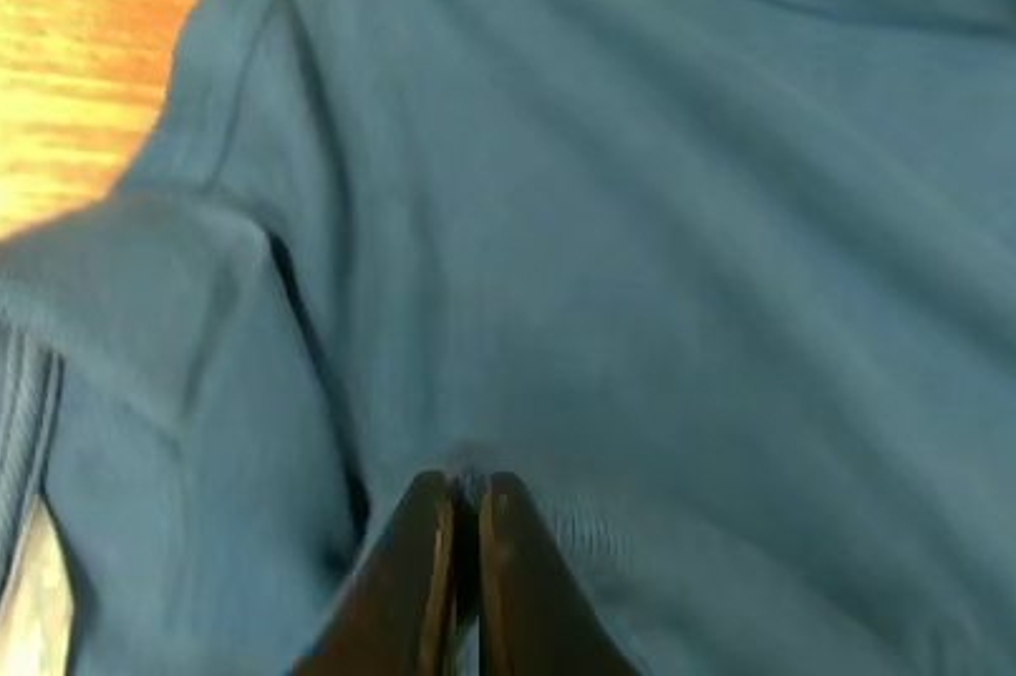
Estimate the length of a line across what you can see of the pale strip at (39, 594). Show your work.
Actual size ≈ 1.2 cm
Edges: (6, 588), (70, 600)
Size in pixels = √((70 - 6)² + (600 - 588)²) = 65 px
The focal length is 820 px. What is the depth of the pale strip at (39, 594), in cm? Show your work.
Depth = focal length · actual size / size in pixels = 820 · 1.2 / 65 = 15.1 cm
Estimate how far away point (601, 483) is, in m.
0.20
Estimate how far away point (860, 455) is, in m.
0.22
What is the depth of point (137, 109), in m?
0.19
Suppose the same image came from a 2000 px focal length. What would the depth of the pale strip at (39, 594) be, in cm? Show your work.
Depth = focal length · actual size / size in pixels = 2000 · 1.2 / 65 = 36.9 cm
